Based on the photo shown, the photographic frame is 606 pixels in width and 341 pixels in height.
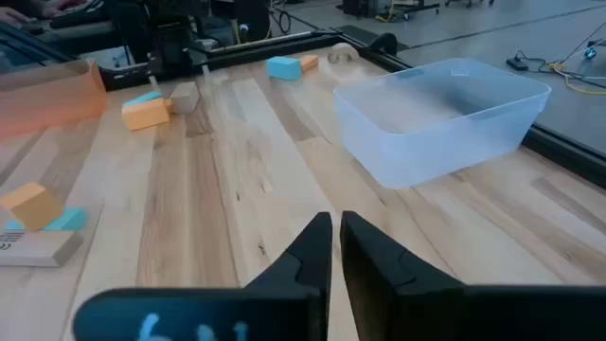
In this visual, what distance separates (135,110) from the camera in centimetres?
45.8

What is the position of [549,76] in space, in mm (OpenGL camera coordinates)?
(1768, 698, -2206)

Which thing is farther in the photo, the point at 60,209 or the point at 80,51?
the point at 80,51

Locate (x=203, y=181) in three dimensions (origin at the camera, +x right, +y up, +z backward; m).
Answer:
(-0.114, -0.010, -0.342)

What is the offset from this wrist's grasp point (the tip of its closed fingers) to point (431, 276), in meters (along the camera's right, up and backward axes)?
(0.015, -0.002, 0.048)

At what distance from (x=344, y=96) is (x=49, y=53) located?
1.897ft

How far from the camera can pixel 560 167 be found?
302 millimetres

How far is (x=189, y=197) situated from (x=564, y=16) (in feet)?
14.64

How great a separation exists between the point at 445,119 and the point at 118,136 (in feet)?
1.52

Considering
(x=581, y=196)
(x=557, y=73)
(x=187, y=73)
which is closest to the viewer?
(x=581, y=196)

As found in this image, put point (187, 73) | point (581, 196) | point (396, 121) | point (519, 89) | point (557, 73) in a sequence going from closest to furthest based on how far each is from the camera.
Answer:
point (581, 196)
point (519, 89)
point (396, 121)
point (187, 73)
point (557, 73)

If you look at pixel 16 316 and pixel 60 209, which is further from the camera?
pixel 60 209

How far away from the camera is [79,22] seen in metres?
0.96

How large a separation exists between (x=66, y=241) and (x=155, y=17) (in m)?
0.47

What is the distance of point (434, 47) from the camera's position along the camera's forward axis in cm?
294.2

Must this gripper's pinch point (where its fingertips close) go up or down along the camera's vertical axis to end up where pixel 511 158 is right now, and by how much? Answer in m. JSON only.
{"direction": "up", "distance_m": 0.033}

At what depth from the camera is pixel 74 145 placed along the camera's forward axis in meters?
0.45

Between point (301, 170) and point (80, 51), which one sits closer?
point (301, 170)

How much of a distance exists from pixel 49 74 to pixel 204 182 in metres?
0.48

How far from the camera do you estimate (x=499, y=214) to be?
0.26 m

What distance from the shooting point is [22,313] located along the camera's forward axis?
0.752 ft

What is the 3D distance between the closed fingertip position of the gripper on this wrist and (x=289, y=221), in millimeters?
174

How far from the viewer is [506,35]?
9.914 ft

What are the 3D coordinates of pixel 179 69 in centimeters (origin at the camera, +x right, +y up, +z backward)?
(-26.6, 21.7, -64.5)

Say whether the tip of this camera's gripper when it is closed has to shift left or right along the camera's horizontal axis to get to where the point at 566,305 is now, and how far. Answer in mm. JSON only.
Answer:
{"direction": "right", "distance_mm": 19}

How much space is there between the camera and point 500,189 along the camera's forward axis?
0.938 ft
